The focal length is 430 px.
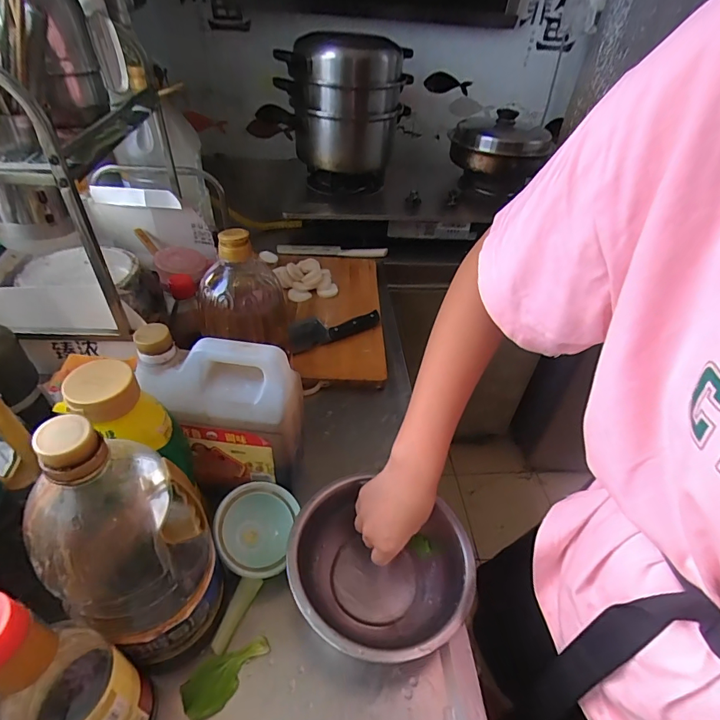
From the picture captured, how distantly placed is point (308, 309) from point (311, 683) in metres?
0.557

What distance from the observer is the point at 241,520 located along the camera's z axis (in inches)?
18.77

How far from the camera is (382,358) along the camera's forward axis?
2.325 feet

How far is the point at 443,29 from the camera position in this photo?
3.500 ft

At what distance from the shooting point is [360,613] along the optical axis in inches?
17.36

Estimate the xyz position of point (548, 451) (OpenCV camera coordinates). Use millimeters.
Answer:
(614, 297, 1389)

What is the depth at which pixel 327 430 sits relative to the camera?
0.628 m

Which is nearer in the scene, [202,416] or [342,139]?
[202,416]

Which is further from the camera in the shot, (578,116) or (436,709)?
(578,116)

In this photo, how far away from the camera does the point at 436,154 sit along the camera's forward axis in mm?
1259

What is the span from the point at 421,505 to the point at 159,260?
0.513 m

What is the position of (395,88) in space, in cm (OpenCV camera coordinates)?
(7.5, -58.3, 91.5)

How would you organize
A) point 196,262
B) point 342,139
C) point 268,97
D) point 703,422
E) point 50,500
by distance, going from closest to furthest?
1. point 703,422
2. point 50,500
3. point 196,262
4. point 342,139
5. point 268,97

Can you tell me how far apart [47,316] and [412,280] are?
761 mm

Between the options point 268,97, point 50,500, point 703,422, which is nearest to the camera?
point 703,422

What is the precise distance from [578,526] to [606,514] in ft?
0.110

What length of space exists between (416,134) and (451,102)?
0.126 metres

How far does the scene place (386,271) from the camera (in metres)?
1.009

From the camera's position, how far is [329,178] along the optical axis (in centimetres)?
102.7

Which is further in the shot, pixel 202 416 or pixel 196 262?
pixel 196 262

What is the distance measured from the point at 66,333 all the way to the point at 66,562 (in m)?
0.287

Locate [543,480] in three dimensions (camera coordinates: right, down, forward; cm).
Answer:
(62.9, 41.3, 145.9)

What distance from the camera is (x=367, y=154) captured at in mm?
969
